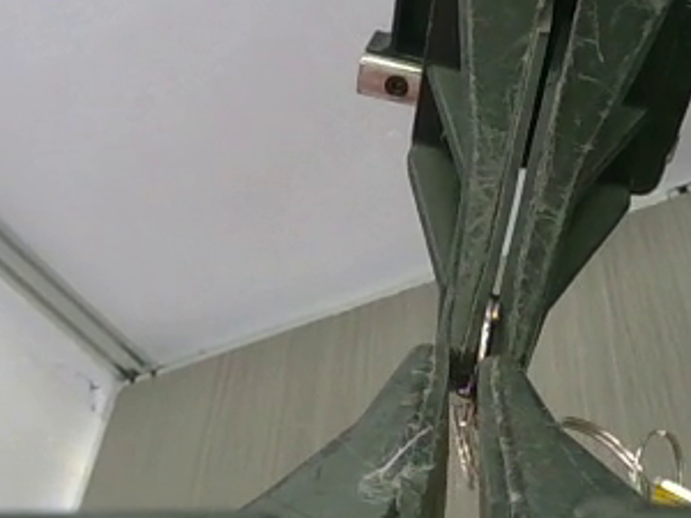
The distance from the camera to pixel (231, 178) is 879 millimeters.
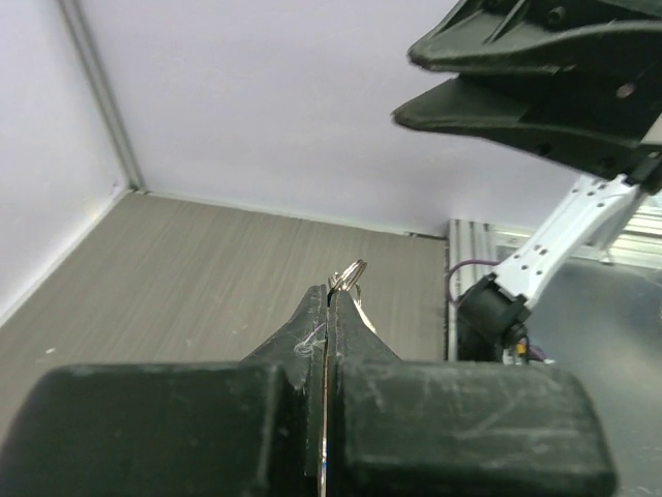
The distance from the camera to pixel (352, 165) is 803 millimeters.
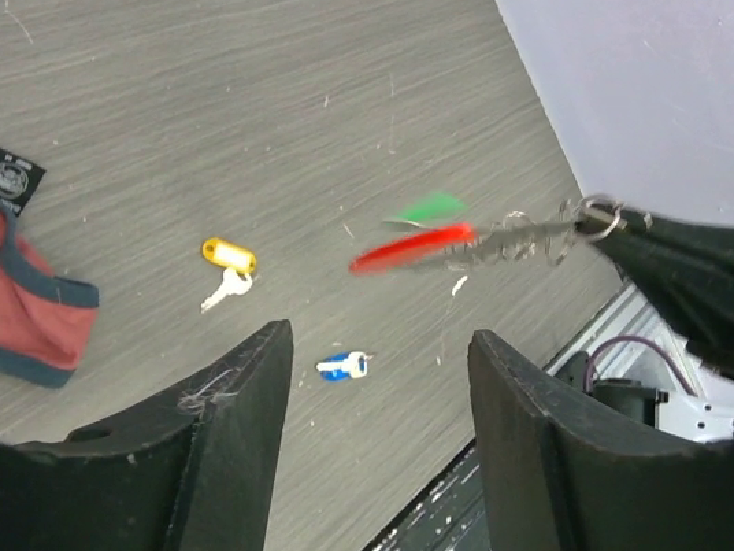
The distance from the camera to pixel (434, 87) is 633 millimeters.
